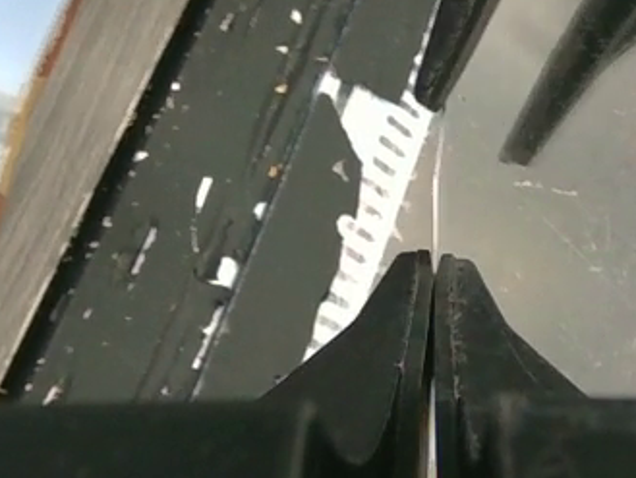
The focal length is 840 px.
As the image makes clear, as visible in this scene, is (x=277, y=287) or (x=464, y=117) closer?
(x=277, y=287)

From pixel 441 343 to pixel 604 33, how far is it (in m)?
0.078

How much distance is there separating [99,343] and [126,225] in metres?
0.043

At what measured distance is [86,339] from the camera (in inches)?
12.50

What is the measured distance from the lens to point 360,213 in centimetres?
38.9

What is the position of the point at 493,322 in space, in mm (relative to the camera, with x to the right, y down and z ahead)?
(22, 10, 104)

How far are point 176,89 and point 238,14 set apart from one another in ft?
0.144

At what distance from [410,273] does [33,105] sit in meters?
0.214

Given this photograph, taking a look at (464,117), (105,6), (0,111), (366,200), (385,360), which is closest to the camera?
(385,360)

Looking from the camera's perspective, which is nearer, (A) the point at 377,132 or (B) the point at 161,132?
(B) the point at 161,132

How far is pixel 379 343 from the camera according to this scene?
0.318ft

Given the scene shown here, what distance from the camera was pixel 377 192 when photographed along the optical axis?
1.299ft

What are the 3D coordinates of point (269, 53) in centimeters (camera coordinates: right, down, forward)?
(-2.0, -8.0, 35.8)

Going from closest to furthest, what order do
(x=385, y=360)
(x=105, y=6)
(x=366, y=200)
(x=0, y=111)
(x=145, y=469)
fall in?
(x=145, y=469) → (x=385, y=360) → (x=0, y=111) → (x=105, y=6) → (x=366, y=200)

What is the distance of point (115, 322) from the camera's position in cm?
32.3

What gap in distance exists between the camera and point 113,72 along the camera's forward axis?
319 millimetres

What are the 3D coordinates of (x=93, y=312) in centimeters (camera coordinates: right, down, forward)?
(-7.9, 2.5, 31.9)

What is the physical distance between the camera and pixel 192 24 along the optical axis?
33.8 cm

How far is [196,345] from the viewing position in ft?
1.126

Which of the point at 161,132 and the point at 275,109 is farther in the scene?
the point at 275,109

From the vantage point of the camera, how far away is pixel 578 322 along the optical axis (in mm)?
496

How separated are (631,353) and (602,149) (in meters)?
0.135

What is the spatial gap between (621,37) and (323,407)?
3.95 inches
